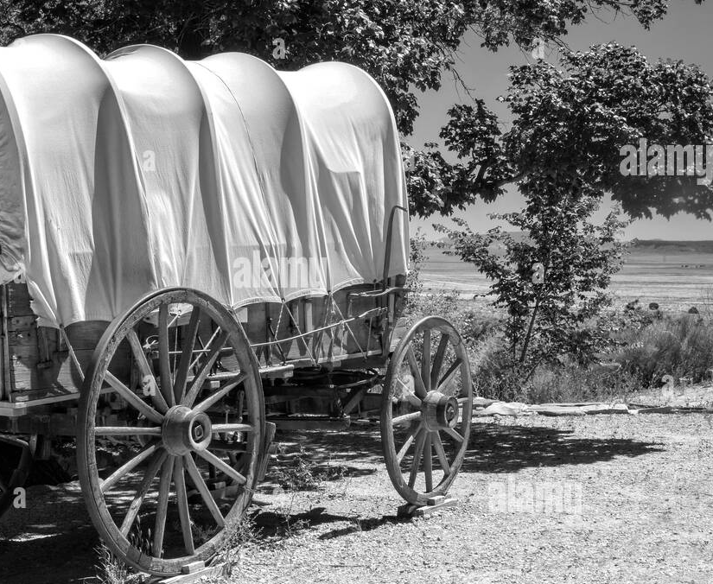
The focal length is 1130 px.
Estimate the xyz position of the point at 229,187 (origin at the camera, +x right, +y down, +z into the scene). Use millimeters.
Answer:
(-786, -644, 6997)

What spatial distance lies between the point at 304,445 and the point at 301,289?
5.43 meters

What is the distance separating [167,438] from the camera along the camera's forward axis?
6329 mm

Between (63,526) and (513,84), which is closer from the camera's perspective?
(63,526)

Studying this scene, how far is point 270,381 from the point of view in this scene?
8262mm

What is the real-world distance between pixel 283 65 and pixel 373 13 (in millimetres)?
959

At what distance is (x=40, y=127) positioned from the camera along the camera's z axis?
5.96 metres

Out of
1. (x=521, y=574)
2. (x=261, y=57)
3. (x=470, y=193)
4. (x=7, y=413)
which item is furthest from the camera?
(x=470, y=193)

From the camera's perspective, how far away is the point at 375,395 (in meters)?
8.73

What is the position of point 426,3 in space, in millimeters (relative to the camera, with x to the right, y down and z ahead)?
(653, -2716, 10790)

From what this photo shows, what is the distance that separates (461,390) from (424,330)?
0.98 m

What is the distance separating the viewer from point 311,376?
8330mm

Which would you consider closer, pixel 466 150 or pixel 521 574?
pixel 521 574

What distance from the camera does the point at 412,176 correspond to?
444 inches

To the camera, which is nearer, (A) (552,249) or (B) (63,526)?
(B) (63,526)

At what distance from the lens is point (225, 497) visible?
756cm

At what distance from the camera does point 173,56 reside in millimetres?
6963

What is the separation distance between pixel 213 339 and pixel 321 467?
4604 millimetres

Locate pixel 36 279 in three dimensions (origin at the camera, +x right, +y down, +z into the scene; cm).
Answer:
(-166, -7, 579)

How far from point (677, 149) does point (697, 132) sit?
0.29 meters

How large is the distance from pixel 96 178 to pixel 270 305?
1627mm

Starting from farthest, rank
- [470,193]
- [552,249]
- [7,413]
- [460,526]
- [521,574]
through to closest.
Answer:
[552,249], [470,193], [460,526], [521,574], [7,413]

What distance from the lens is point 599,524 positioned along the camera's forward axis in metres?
8.50
